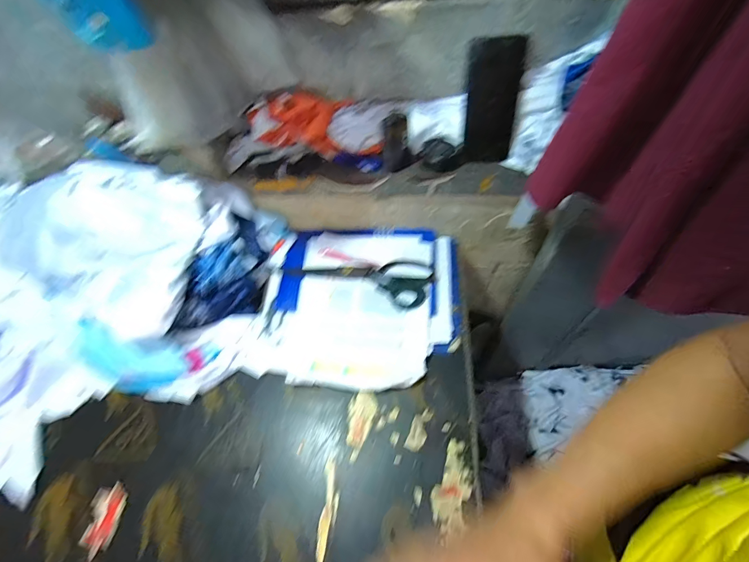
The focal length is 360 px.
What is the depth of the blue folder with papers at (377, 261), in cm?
65.4
